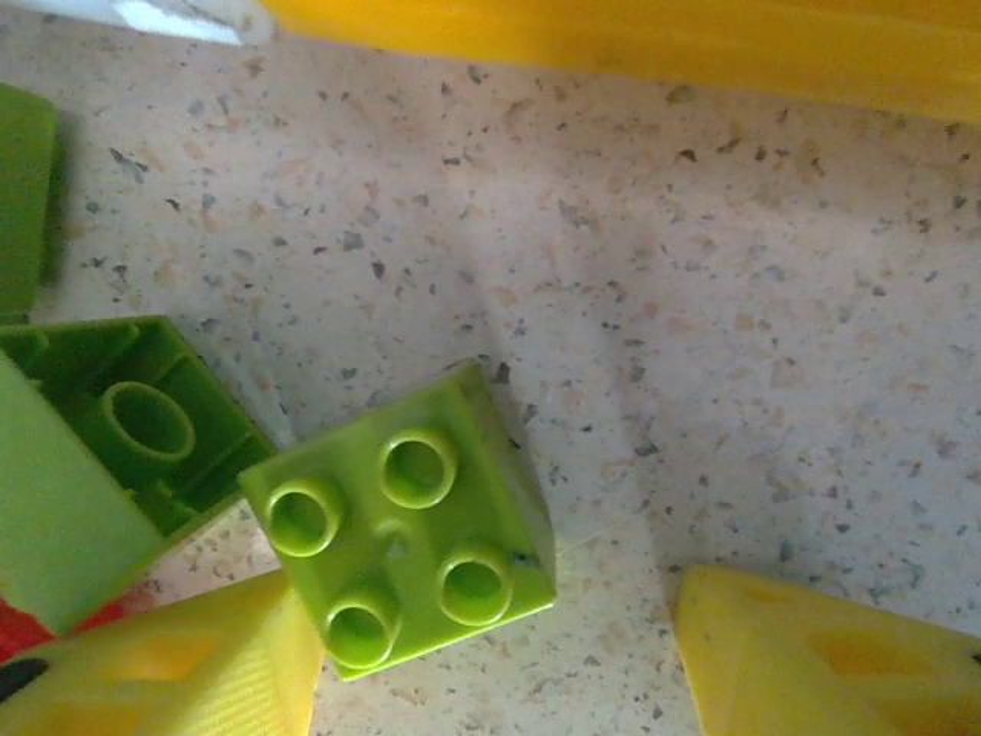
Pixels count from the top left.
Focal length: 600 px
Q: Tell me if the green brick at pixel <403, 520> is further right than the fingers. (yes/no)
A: No
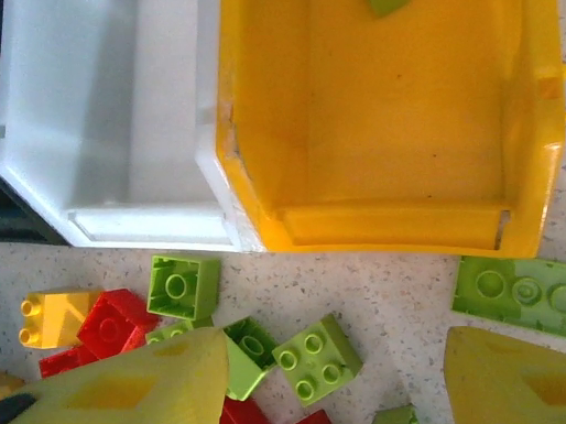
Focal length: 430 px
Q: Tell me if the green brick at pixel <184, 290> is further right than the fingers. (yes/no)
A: No
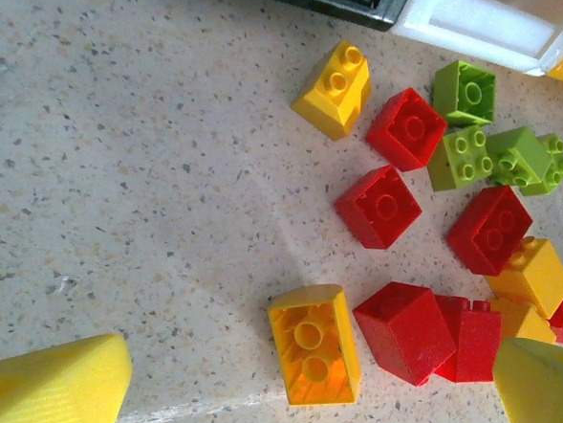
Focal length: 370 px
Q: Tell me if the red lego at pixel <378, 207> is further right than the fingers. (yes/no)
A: Yes
